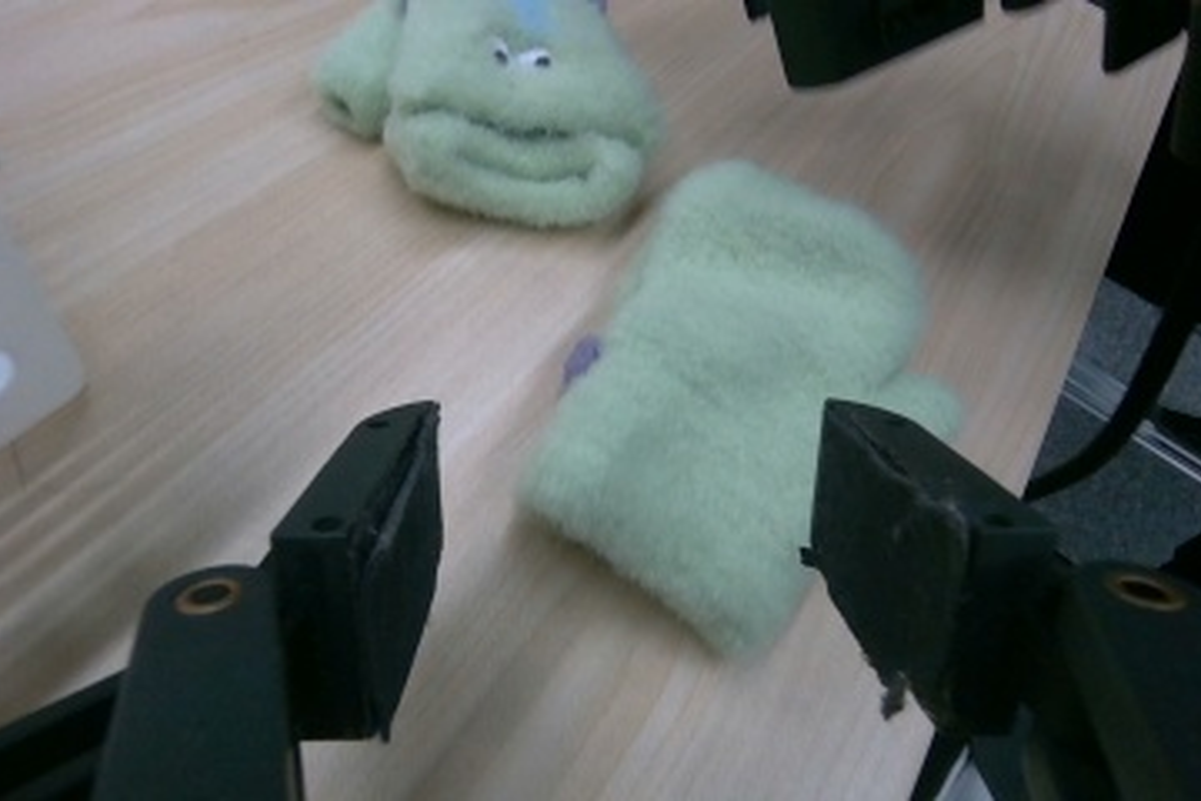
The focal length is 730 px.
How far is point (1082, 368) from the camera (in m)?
1.116
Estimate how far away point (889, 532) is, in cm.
8.1
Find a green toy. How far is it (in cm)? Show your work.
Pixel: (498, 88)
Opposite edges: (331, 113), (658, 113)
Size in pixels = 658 - 331 = 327 px
Physical size ~ 8.4 cm
Distance from the camera = focal length * physical size / size in pixels = 730 * 8.4 / 327 = 18.8 cm
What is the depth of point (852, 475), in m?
0.090
